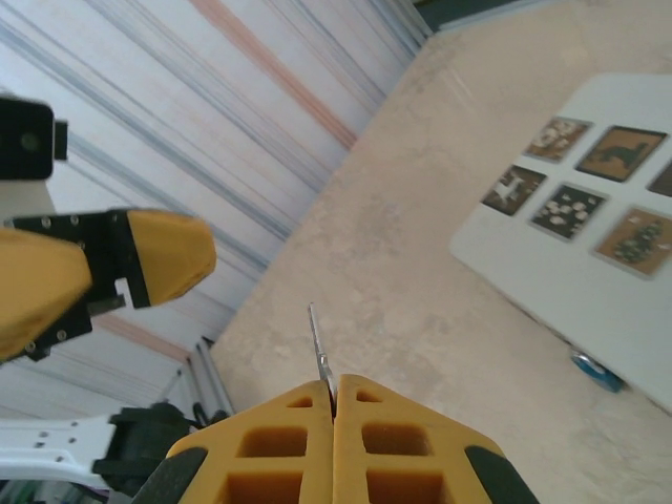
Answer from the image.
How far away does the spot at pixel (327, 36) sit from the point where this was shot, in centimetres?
75.0 centimetres
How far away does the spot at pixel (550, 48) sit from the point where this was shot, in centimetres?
50.7 centimetres
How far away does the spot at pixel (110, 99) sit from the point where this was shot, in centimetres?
62.8 centimetres
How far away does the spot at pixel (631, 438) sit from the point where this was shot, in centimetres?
25.4 centimetres
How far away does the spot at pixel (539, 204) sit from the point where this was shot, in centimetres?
29.0 centimetres
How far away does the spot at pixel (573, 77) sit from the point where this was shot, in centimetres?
45.1 centimetres
